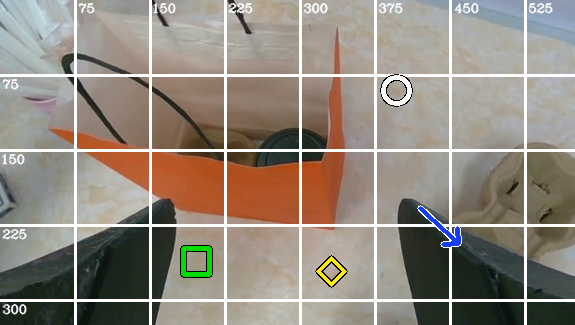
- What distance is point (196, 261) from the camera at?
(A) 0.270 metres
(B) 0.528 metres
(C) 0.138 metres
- (B)
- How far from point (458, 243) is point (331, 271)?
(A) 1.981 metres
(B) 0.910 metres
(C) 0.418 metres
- (C)
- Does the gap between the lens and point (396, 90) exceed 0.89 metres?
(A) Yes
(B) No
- (B)
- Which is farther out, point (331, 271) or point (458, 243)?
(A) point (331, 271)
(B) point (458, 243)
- (A)
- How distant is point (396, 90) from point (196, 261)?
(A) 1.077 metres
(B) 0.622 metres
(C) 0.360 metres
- (C)
